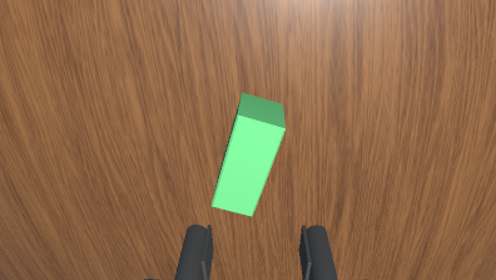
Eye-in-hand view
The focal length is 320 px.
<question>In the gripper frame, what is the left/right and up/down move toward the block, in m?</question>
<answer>0.004 meters left and 0.020 meters up, roughly.</answer>
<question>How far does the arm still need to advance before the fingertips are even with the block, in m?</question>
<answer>Looks like 0.049 meters.</answer>
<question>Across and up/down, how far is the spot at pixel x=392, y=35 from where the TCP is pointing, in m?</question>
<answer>Shift 0.090 meters right and 0.090 meters up.</answer>
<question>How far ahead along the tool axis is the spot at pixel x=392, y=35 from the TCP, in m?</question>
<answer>Roughly 0.088 meters.</answer>
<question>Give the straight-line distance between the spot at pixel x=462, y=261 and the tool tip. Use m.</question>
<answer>Around 0.286 meters to the spot at pixel x=462, y=261.</answer>
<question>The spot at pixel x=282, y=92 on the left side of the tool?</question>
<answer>No</answer>
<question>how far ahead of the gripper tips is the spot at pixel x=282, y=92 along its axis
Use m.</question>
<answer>Roughly 0.090 meters.</answer>
